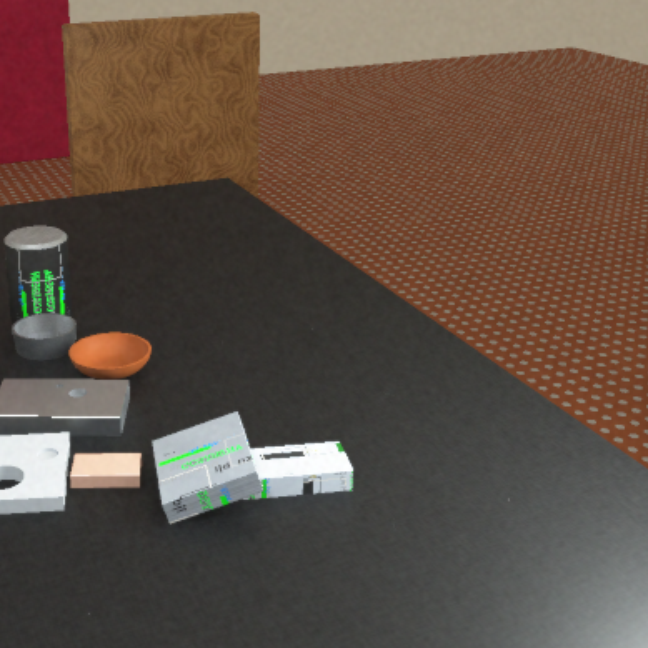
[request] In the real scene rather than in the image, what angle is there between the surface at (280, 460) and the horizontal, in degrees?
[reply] 0
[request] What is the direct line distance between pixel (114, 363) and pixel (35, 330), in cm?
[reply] 12.7
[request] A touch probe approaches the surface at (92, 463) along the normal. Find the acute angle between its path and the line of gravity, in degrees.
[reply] 0
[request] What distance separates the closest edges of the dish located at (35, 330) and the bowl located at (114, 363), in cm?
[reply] 2.0
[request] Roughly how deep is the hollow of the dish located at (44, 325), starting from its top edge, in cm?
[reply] 2.2
